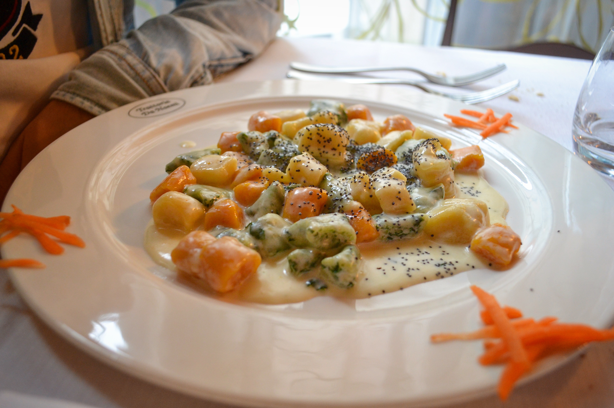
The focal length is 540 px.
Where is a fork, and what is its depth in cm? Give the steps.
Pixel: (456, 97)
Opposite edges: (288, 73), (515, 88)
Span in the image = sqrt((515 - 288)^2 + (88 - 73)^2) = 227 px
Real span ≈ 17.8 cm
Distance = focal length * real span / span in the image = 540 * 17.8 / 227 = 42.3 cm
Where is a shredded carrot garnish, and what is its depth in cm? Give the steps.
Pixel: (479, 332)
Opposite edges: (430, 340), (535, 321)
Span in the image = sqrt((535 - 430)^2 + (340 - 321)^2) = 107 px
Real span ≈ 3.9 cm
Distance = focal length * real span / span in the image = 540 * 3.9 / 107 = 19.7 cm
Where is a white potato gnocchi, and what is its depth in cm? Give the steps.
Pixel: (457, 220)
Opposite edges: (424, 229), (487, 211)
Span in the image = sqrt((487 - 424)^2 + (229 - 211)^2) = 66 px
Real span ≈ 3.2 cm
Distance = focal length * real span / span in the image = 540 * 3.2 / 66 = 26.2 cm
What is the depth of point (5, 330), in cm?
20.4
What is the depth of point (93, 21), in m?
0.397
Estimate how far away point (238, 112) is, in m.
0.383
